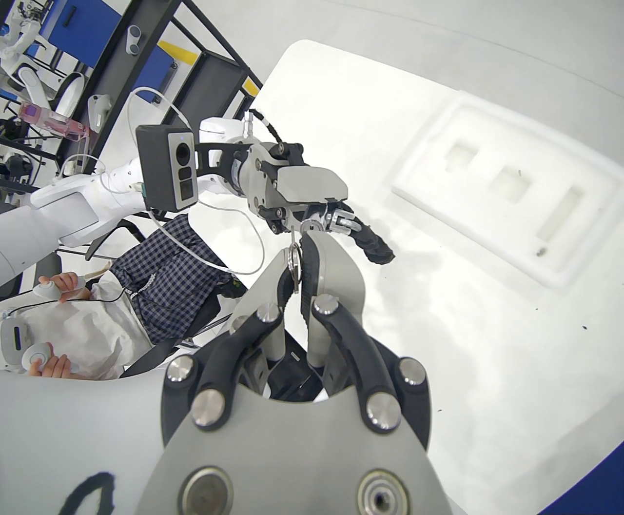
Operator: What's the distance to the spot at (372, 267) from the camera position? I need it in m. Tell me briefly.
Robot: Along the camera's viewing axis, the spot at (372, 267) is 0.47 m out.
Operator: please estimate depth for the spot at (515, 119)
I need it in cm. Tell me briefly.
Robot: The camera is separated from the spot at (515, 119) by 36 cm.
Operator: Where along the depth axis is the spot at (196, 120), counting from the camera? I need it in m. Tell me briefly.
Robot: The camera sees the spot at (196, 120) at a depth of 1.05 m.
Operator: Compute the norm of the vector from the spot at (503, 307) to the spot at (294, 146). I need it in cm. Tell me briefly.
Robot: The distance separating the spot at (503, 307) and the spot at (294, 146) is roughly 43 cm.
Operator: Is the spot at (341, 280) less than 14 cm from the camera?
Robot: Yes
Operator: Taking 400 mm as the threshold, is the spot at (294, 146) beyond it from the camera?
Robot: No
